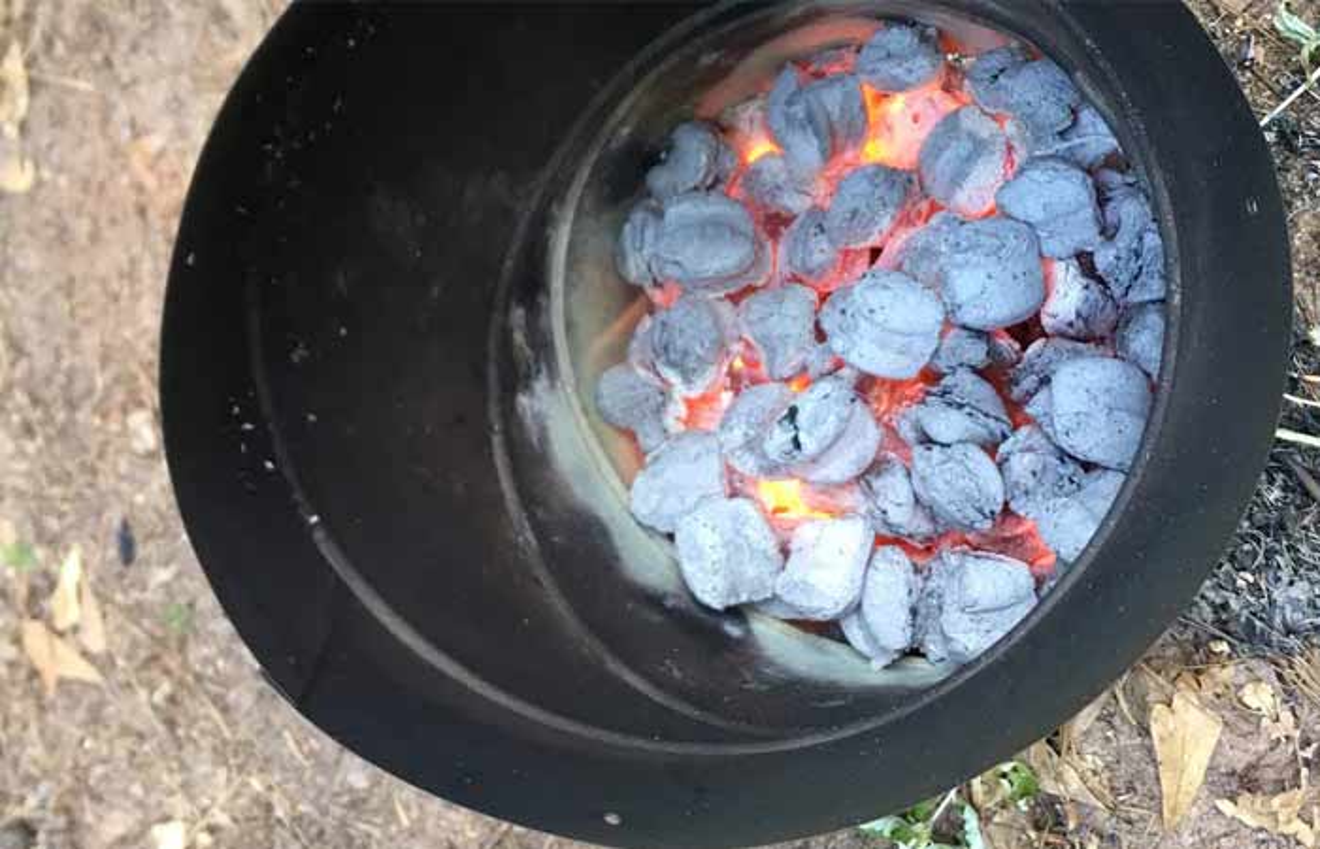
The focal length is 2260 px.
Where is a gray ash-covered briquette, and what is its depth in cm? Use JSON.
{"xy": [987, 272], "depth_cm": 95.5}
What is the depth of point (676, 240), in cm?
102.4
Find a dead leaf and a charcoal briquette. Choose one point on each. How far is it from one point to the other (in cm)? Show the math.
Dead leaf: at (1183, 751), depth: about 103.4 cm
Charcoal briquette: at (883, 325), depth: about 96.7 cm
Gap across the image: about 24.0 cm
Depth gap = 103.4 - 96.7 = 6.7 cm
Total distance = sqrt(gap across the image^2 + depth gap^2) = sqrt(24.0^2 + 6.7^2) = 24.9 cm
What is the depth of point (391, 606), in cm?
95.7
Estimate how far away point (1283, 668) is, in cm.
102.2
